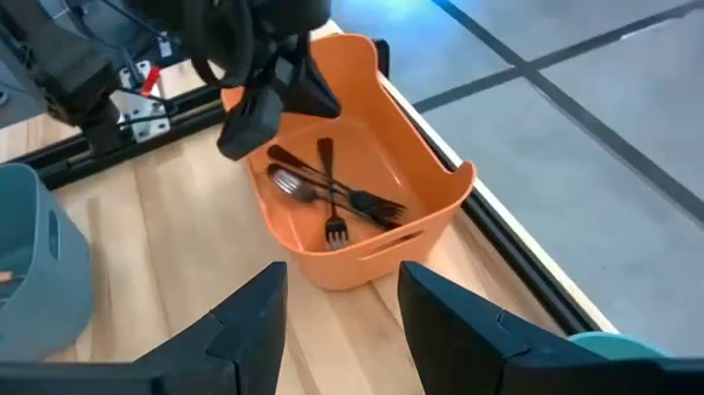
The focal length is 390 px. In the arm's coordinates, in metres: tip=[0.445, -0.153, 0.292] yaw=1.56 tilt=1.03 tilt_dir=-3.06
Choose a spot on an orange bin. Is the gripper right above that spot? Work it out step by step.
Orange bin: pixel (385, 161)
Going straight down, the gripper lands: below the image
Error right in the image ≈ 0.041 m
Error up in the image ≈ 0.304 m
Image right, in the arm's axes = (cos(yaw), sin(yaw)) = (cos(1.56), sin(1.56)) = (0.011, 1.000)
Image up, in the arm's axes = (-sin(yaw), cos(yaw)) = (-1.000, 0.011)
Move = error right × image right + error up × image up = 0.041 × (0.011, 1.000) + 0.304 × (-1.000, 0.011) = (-0.304, 0.044) m
New position = tip + move = (0.445, -0.153) + (-0.304, 0.044) = (0.141, -0.109) m
Length of the move = √((-0.304)² + 0.044²) = 0.307 m
Lined up (within 0.02 m)? 0.307 ≥ 0.02, so no
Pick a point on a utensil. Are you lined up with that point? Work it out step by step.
Utensil: pixel (369, 203)
Going straight down, the gripper lands: below the image
Error right in the image ≈ 0.015 m
Error up in the image ≈ 0.240 m
Image right, in the arm's axes = (cos(yaw), sin(yaw)) = (cos(1.56), sin(1.56)) = (0.011, 1.000)
Image up, in the arm's axes = (-sin(yaw), cos(yaw)) = (-1.000, 0.011)
Move = error right × image right + error up × image up = 0.015 × (0.011, 1.000) + 0.240 × (-1.000, 0.011) = (-0.240, 0.018) m
New position = tip + move = (0.445, -0.153) + (-0.240, 0.018) = (0.205, -0.135) m
Length of the move = √((-0.240)² + 0.018²) = 0.241 m
Lined up (within 0.02 m)? 0.241 ≥ 0.02, so no
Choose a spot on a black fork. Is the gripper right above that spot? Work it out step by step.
Black fork: pixel (336, 233)
Going straight down, the gripper lands: below the image
Error right in the image ≈ -0.024 m
Error up in the image ≈ 0.201 m
Image right, in the arm's axes = (cos(yaw), sin(yaw)) = (cos(1.56), sin(1.56)) = (0.011, 1.000)
Image up, in the arm's axes = (-sin(yaw), cos(yaw)) = (-1.000, 0.011)
Move = error right × image right + error up × image up = -0.024 × (0.011, 1.000) + 0.201 × (-1.000, 0.011) = (-0.201, -0.022) m
New position = tip + move = (0.445, -0.153) + (-0.201, -0.022) = (0.244, -0.175) m
Length of the move = √((-0.201)² + (-0.022)²) = 0.202 m
Lined up (within 0.02 m)? 0.202 ≥ 0.02, so no
